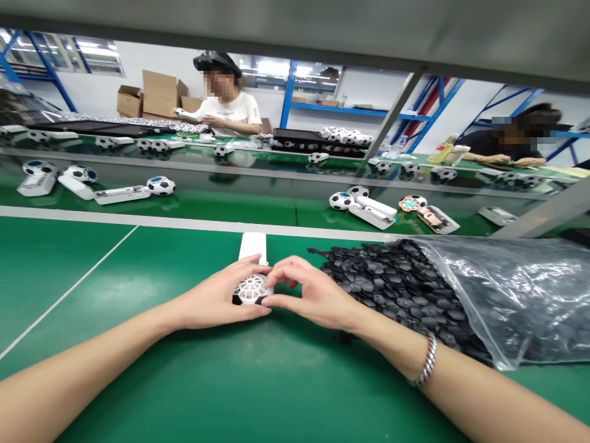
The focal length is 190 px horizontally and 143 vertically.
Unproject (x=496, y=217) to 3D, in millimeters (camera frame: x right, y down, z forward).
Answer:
(583, -14, 648)

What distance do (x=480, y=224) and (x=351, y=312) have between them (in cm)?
72.7

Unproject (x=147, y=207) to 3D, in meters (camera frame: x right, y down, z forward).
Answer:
(-0.392, -0.049, 0.466)

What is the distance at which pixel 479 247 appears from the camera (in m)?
0.37

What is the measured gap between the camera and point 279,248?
0.38 m

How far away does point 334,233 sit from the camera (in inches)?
16.47

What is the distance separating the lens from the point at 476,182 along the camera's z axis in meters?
1.63

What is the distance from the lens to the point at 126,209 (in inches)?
17.13

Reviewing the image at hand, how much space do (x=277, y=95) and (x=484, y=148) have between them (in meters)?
2.77

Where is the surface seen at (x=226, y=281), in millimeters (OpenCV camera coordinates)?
(-80, 93, 215)

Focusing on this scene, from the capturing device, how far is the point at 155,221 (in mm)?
369

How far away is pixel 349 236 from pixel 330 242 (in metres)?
0.04

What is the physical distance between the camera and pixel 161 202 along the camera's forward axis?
1.583 ft

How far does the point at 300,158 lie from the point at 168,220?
0.97m

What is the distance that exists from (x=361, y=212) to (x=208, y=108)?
1.39 meters

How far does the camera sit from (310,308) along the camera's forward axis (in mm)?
210

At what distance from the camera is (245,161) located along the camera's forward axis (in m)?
1.49
